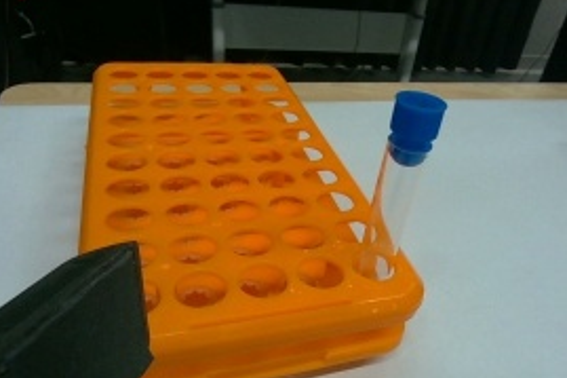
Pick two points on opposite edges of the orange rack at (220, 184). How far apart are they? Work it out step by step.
Physical size ≈ 12.6 cm
Edges: (80, 247), (356, 186)
Size in pixels = sqrt((356 - 80)^2 + (247 - 186)^2) = 283 px
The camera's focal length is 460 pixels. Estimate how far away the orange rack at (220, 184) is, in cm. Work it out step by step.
Depth = focal length * physical size / size in pixels = 460 * 12.6 / 283 = 20.5 cm
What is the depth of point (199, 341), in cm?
15.0
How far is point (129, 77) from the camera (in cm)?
30.1
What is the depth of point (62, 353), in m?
0.063
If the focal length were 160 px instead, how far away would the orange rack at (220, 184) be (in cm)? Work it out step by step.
Depth = focal length * physical size / size in pixels = 160 * 12.6 / 283 = 7.1 cm
